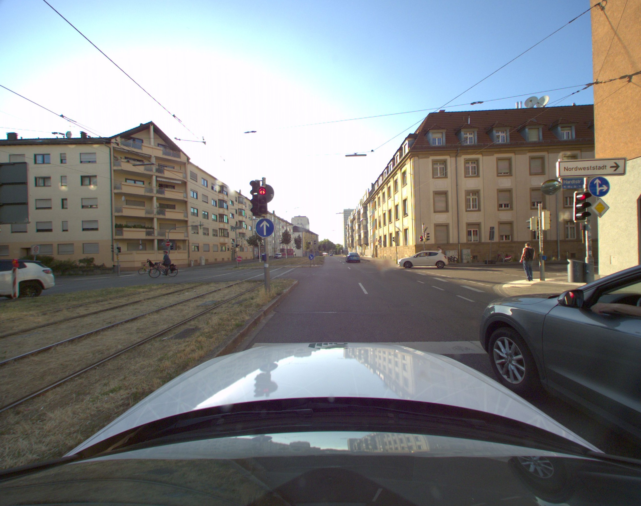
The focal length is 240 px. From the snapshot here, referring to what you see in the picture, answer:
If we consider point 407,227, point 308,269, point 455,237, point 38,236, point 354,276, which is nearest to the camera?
point 354,276

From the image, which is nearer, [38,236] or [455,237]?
[455,237]

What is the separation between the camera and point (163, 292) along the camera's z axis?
31.5 feet

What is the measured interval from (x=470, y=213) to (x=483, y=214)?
4.22ft

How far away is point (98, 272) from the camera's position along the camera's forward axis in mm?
26084

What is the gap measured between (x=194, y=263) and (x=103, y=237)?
36.4ft

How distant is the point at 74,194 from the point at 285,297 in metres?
37.6

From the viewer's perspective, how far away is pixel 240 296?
8.08 m

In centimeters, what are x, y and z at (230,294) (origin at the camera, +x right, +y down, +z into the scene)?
(-353, 159, 897)

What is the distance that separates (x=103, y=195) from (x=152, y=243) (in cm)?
761

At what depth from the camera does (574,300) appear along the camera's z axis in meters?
2.01

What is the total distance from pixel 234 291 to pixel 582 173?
40.2 feet

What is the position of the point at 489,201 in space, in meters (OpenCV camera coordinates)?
(16.93, -5.06, 24.72)

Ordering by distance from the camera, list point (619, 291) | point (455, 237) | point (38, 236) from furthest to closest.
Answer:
point (38, 236) > point (455, 237) > point (619, 291)

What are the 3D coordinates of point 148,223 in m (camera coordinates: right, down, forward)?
(-23.89, -3.73, 32.41)

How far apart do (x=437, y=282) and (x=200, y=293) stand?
10184 millimetres

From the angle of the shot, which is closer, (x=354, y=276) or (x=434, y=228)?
(x=354, y=276)

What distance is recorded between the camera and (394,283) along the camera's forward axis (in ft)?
36.5

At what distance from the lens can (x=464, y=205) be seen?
81.5ft

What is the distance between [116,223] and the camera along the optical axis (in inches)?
1182

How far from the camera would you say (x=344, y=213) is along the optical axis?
42611 millimetres

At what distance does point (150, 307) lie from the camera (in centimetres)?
693

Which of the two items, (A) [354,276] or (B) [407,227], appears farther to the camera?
(B) [407,227]
